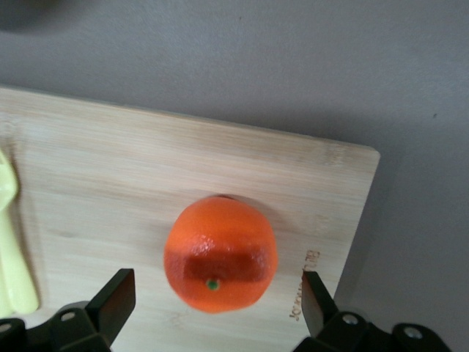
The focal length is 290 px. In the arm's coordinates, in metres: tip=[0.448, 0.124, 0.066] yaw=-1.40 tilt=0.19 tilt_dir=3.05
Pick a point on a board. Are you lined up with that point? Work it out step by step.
Board: pixel (110, 174)
Spot straight below the gripper: (220, 280)
Gap right in the image: about -0.085 m
Gap up in the image: about 0.053 m
Image right, in the arm's axes = (cos(yaw), sin(yaw)) = (cos(-1.40), sin(-1.40)) = (0.170, -0.985)
Image up, in the arm's axes = (-sin(yaw), cos(yaw)) = (0.985, 0.170)
Move = gap right * image right + gap up * image up = -0.085 * (0.170, -0.985) + 0.053 * (0.985, 0.170) = (0.038, 0.093) m
Goal = tip + move = (0.448, 0.124) + (0.038, 0.093) = (0.486, 0.217) m
Distance to move = sqrt(0.038^2 + 0.093^2) = 0.100 m
Lined up (within 0.02 m)? 0.100 >= 0.02, so no
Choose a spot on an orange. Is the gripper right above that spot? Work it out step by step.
Orange: pixel (220, 248)
Spot straight below the gripper: (220, 280)
Gap right in the image: about 0.001 m
Gap up in the image: about 0.019 m
Image right, in the arm's axes = (cos(yaw), sin(yaw)) = (cos(-1.40), sin(-1.40)) = (0.170, -0.985)
Image up, in the arm's axes = (-sin(yaw), cos(yaw)) = (0.985, 0.170)
Move = gap right * image right + gap up * image up = 0.001 * (0.170, -0.985) + 0.019 * (0.985, 0.170) = (0.019, 0.002) m
Goal = tip + move = (0.448, 0.124) + (0.019, 0.002) = (0.467, 0.126) m
Distance to move = sqrt(0.019^2 + 0.002^2) = 0.019 m
Lined up (within 0.02 m)? 0.019 < 0.02, so yes
